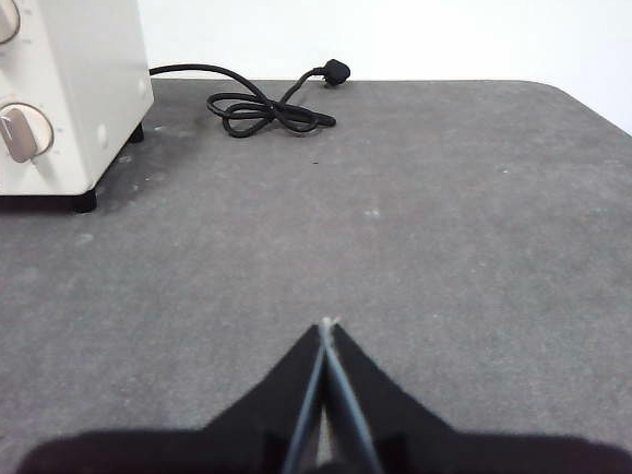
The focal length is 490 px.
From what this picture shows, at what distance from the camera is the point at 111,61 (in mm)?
416

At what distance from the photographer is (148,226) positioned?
15.43 inches

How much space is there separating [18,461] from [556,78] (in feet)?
2.60

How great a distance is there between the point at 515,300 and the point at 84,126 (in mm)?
328

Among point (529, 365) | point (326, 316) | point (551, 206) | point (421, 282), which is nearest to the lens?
point (529, 365)

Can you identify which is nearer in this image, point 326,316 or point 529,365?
point 529,365

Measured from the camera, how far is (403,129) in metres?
0.58

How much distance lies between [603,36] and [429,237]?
539 mm

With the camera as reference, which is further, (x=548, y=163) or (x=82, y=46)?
(x=548, y=163)

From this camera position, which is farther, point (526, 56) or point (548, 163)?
point (526, 56)

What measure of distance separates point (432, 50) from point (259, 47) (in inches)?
9.92

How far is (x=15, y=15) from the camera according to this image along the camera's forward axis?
30.1 centimetres

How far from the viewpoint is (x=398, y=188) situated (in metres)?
0.46

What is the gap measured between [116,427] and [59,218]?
217 mm

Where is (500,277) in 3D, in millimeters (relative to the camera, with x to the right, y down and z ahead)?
(130, 29, 345)

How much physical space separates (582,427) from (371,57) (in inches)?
23.68

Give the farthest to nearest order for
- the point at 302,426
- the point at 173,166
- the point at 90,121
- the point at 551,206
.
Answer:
1. the point at 173,166
2. the point at 551,206
3. the point at 90,121
4. the point at 302,426

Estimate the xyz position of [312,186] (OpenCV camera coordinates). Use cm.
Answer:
(-0.3, -4.7, 45.6)

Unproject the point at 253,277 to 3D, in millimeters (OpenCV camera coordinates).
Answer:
(-43, 28, 340)

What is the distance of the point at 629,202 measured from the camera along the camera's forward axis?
44.0 centimetres

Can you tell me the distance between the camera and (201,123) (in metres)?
0.58

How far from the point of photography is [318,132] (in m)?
0.57

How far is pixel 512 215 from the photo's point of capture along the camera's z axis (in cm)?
41.7
